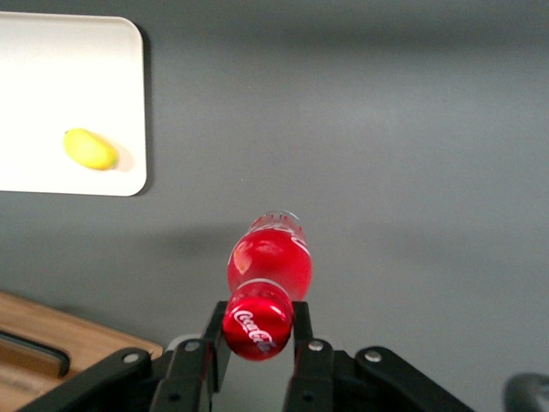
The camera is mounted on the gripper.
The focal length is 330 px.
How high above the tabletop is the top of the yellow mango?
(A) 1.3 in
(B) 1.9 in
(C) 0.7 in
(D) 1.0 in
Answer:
(B)
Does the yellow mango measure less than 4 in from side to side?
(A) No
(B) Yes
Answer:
(B)
